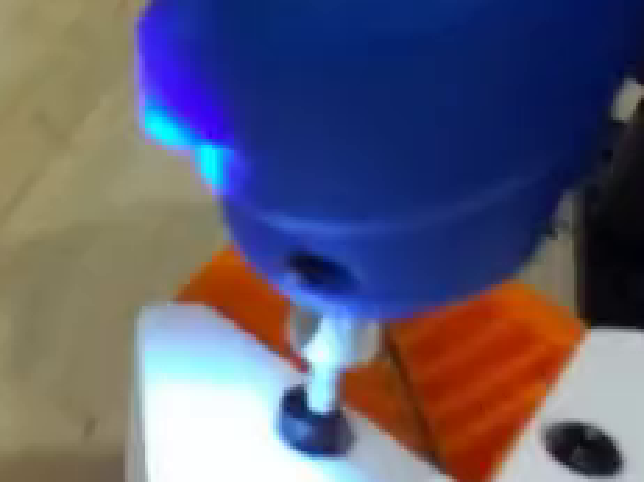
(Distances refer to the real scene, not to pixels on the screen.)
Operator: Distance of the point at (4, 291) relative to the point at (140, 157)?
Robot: about 12.2 centimetres
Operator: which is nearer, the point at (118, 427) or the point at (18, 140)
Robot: the point at (118, 427)
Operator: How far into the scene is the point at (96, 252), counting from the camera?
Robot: about 43.3 centimetres
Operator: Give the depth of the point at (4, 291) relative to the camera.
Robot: about 39.8 centimetres
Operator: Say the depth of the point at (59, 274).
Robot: about 41.6 centimetres
